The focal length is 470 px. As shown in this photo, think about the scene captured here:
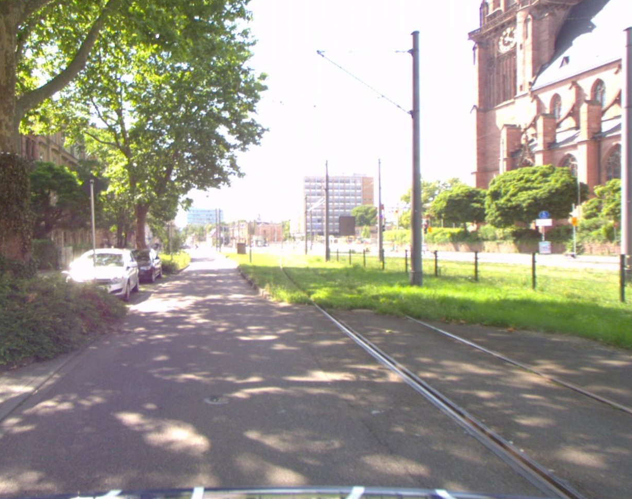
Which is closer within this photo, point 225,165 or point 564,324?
point 564,324

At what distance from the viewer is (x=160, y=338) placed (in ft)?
26.3

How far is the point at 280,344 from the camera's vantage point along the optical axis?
7.73m

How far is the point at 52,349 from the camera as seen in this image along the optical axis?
6.03 m

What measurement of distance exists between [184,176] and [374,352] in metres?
23.0

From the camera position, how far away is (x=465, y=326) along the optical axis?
362 inches

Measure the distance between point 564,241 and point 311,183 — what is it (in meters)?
23.5

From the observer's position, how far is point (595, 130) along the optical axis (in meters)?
58.3

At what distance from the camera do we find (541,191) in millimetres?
46385

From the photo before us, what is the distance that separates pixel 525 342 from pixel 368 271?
51.0 ft

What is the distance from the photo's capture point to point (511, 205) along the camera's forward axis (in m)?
48.0

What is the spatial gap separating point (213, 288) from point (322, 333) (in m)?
9.29

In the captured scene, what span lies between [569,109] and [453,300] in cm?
6008

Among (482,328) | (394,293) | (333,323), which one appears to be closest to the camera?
(482,328)

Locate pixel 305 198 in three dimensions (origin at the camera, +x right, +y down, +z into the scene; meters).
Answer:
(-1.96, -6.19, 58.49)

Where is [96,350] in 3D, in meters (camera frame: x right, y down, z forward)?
(-3.54, 1.62, 6.96)

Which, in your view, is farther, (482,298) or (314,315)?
(482,298)

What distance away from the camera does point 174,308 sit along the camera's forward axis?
39.0ft

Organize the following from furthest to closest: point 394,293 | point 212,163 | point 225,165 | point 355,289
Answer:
point 225,165, point 212,163, point 355,289, point 394,293

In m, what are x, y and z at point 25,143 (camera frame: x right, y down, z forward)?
(-24.83, -9.14, 35.82)

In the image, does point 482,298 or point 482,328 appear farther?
point 482,298

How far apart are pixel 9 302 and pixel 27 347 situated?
152 centimetres

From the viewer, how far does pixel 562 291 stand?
14.9m
